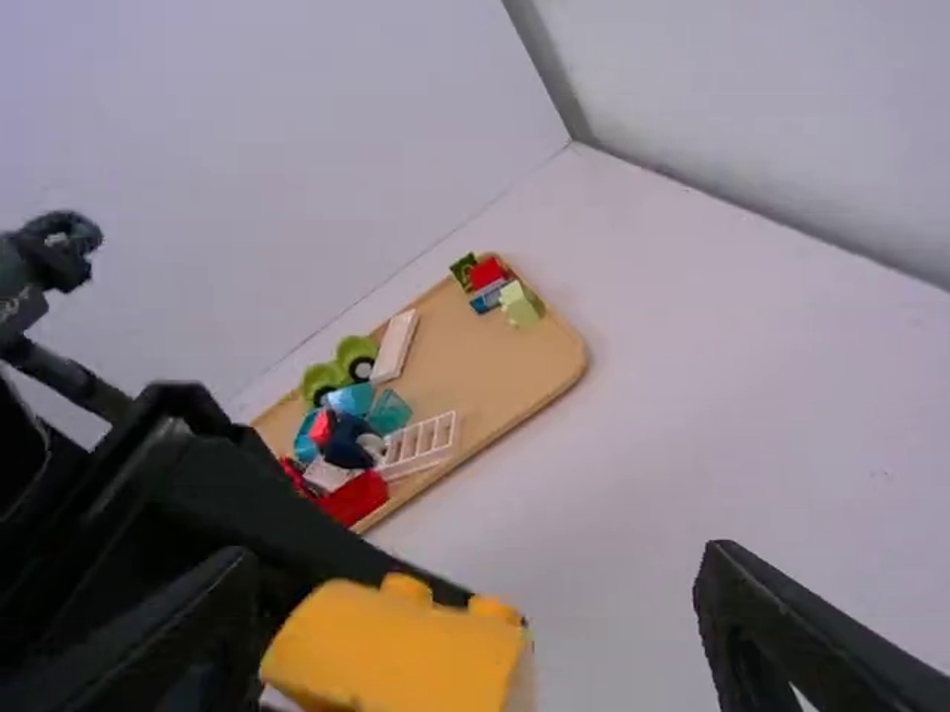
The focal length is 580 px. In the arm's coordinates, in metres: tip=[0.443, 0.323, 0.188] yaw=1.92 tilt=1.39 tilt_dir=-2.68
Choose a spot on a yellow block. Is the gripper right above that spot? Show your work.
Yellow block: at (394, 653)
Where the gripper would land: below the picture
Offset right in the picture ≈ -0.005 m
Offset up in the picture ≈ -0.017 m, after correcting for the viewing angle (in raw pixels, the point is above the landing spot)
Picture right, in the arm's axes = (cos(yaw), sin(yaw)) = (cos(1.92), sin(1.92)) = (-0.342, 0.940)
Picture up, in the arm's axes = (-sin(yaw), cos(yaw)) = (-0.940, -0.342)
Move = offset right × picture right + offset up × picture up = -0.005 × (-0.342, 0.940) + (-0.017) × (-0.940, -0.342) = (0.018, 0.001) m
New position = tip + move = (0.443, 0.323) + (0.018, 0.001) = (0.461, 0.324) m
Distance to move = √(0.018² + 0.001²) = 0.018 m
Lined up (within 0.02 m)? 0.018 < 0.02, so yes
